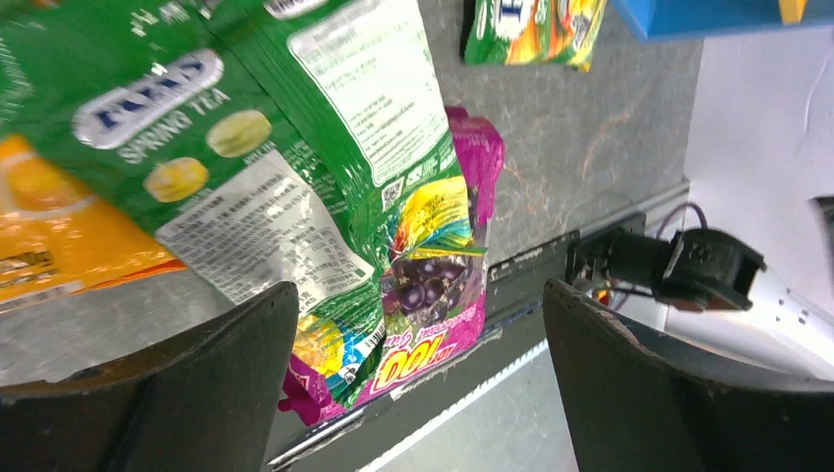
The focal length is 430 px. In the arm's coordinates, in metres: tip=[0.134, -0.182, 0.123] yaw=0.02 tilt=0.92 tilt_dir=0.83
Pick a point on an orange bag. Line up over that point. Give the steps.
Orange bag: at (77, 248)
Spot straight below the gripper: (379, 273)
Gap right in the image ≈ -0.087 m
Gap up in the image ≈ 0.022 m
Image right, in the arm's axes = (cos(yaw), sin(yaw)) = (cos(0.02), sin(0.02)) = (1.000, 0.020)
Image up, in the arm's axes = (-sin(yaw), cos(yaw)) = (-0.020, 1.000)
Move = gap right × image right + gap up × image up = -0.087 × (1.000, 0.020) + 0.022 × (-0.020, 1.000) = (-0.087, 0.020) m
Goal = tip + move = (0.134, -0.182) + (-0.087, 0.020) = (0.047, -0.162) m
Length of the move = √((-0.087)² + 0.020²) = 0.089 m
Lined up before moving (within 0.02 m)? 0.089 ≥ 0.02, so no
